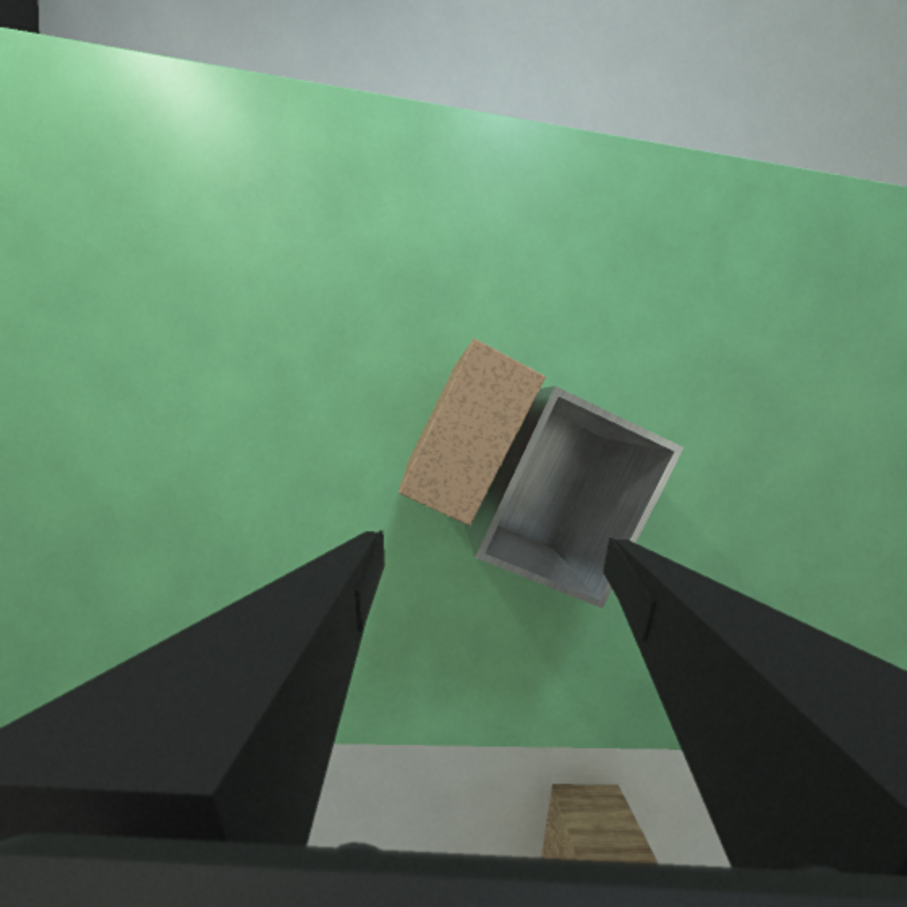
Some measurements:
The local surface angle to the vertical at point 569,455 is 90°.
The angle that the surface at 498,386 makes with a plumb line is 90°.
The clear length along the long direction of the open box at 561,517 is 4.1 inches.
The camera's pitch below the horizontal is 81°.
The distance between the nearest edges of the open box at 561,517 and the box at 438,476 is 0.5 inches.
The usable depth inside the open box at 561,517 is 3.3 inches.
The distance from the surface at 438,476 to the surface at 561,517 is 6.5 inches.
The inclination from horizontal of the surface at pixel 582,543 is 90°.
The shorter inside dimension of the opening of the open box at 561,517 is 3.2 inches.
